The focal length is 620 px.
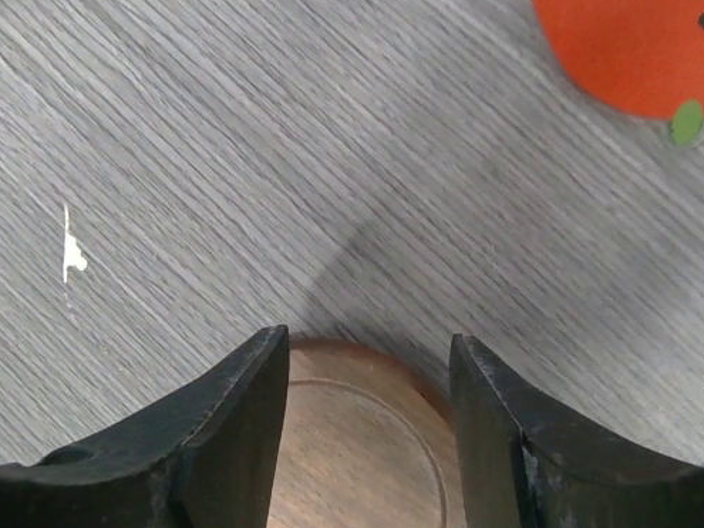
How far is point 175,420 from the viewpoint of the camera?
0.089 metres

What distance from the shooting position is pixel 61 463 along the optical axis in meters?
0.071

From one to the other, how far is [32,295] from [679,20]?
0.193 metres

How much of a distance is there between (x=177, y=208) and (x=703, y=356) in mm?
142

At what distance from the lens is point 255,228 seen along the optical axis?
6.70 inches

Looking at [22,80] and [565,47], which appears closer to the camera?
[565,47]

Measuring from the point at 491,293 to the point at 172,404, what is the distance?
0.087 m

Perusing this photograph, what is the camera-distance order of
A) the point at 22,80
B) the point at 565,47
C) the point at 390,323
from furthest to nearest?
the point at 22,80, the point at 390,323, the point at 565,47

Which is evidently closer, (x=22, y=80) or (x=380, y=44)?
(x=380, y=44)

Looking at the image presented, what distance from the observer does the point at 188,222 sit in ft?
0.577

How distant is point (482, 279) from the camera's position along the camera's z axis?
154mm

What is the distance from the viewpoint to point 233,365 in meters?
0.116

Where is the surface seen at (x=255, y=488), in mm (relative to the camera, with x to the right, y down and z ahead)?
(-18, 41, 113)

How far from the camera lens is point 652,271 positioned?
142mm

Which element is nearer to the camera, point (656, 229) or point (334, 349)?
point (656, 229)

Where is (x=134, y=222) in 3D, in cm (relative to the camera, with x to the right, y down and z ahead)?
(-6.3, -1.2, 18.1)

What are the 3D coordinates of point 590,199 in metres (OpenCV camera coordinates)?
(0.057, -0.015, 0.144)

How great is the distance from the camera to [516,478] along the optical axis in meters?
0.077

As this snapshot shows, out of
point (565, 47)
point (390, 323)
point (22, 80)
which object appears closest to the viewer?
point (565, 47)

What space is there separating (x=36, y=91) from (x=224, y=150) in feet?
0.206

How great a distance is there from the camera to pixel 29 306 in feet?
0.645

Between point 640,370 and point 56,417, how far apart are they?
0.176 metres

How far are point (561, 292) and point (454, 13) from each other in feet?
0.236
